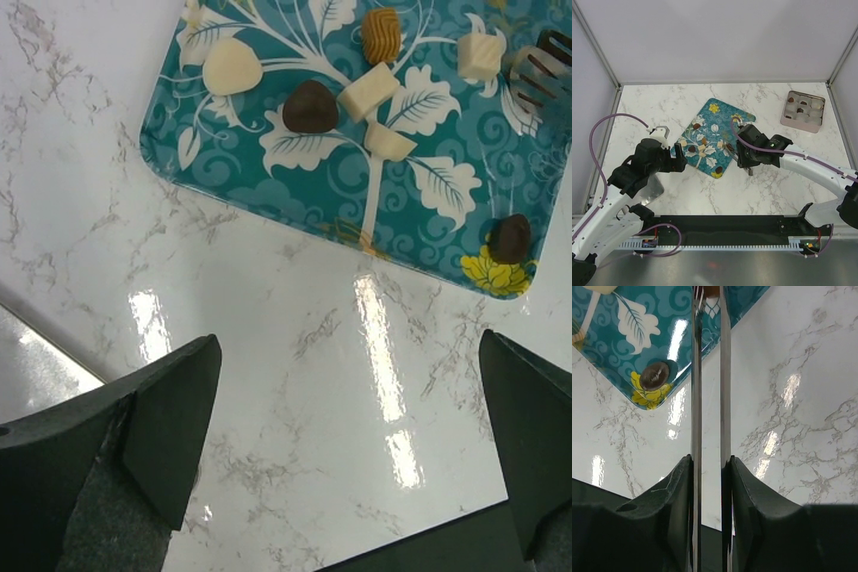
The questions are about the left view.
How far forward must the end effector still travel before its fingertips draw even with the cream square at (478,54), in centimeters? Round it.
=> about 24 cm
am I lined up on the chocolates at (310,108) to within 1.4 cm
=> no
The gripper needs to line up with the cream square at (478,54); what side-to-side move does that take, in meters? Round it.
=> 0.09 m right
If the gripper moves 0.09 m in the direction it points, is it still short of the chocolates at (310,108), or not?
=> yes
